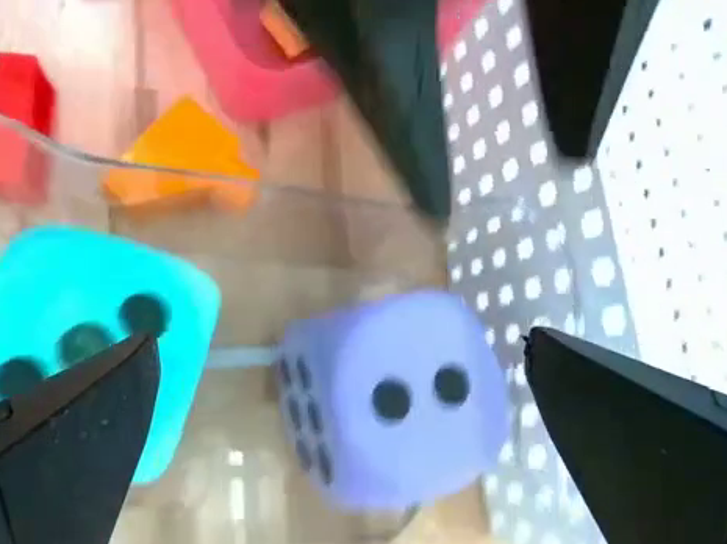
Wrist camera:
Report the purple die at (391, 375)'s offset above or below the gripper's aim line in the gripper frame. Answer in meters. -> Down by 0.05 m
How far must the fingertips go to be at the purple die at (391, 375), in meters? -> About 0.10 m
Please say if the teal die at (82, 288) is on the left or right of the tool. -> Left
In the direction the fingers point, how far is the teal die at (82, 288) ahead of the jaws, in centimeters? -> About 7 cm
